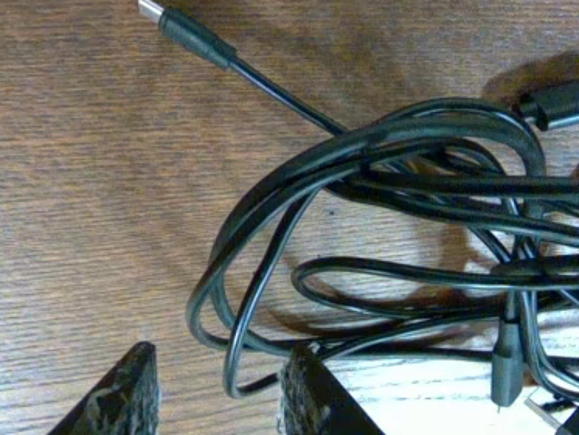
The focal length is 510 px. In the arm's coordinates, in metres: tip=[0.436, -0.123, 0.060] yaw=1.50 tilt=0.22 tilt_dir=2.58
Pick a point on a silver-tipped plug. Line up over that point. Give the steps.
Silver-tipped plug: pixel (149, 8)
Going straight down, the gripper lands at: (207, 244)
Offset right in the picture ≈ -0.015 m
Offset up in the picture ≈ 0.070 m
Picture right, in the arm's axes = (cos(yaw), sin(yaw)) = (cos(1.50), sin(1.50)) = (0.071, 0.997)
Picture up, in the arm's axes = (-sin(yaw), cos(yaw)) = (-0.997, 0.071)
Move = offset right × picture right + offset up × picture up = -0.015 × (0.071, 0.997) + 0.070 × (-0.997, 0.071) = (-0.071, -0.010) m
Goal = tip + move = (0.436, -0.123) + (-0.071, -0.010) = (0.365, -0.133) m
Length of the move = √((-0.071)² + (-0.010)²) = 0.072 m
Lined up before moving (within 0.02 m)? 0.072 ≥ 0.02, so no
